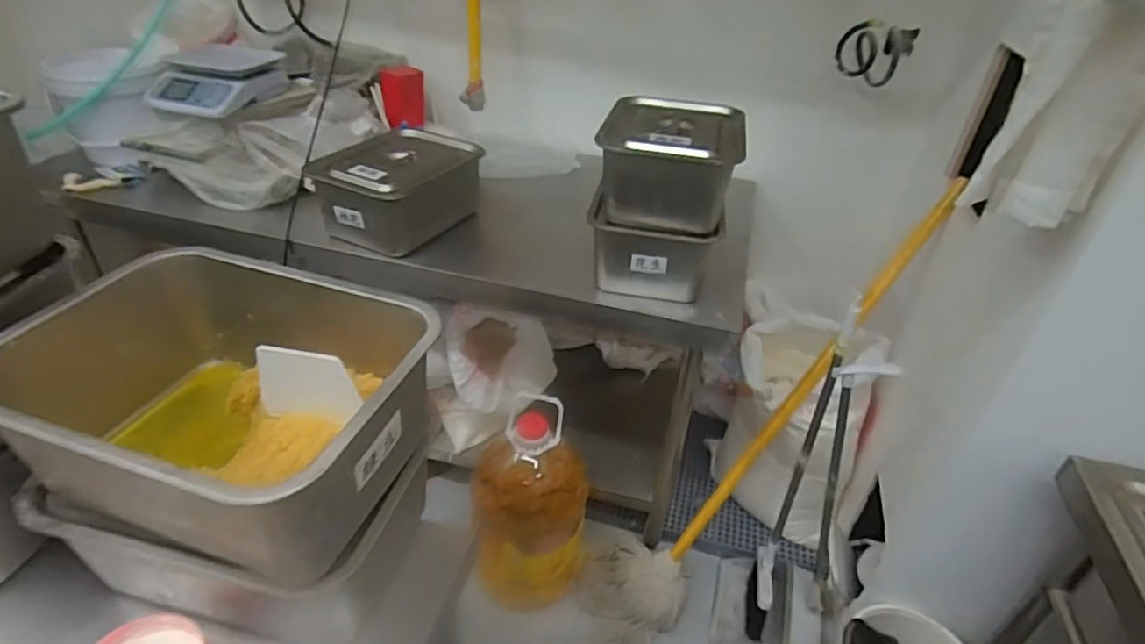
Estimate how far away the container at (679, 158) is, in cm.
117.7
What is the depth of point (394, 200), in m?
1.281
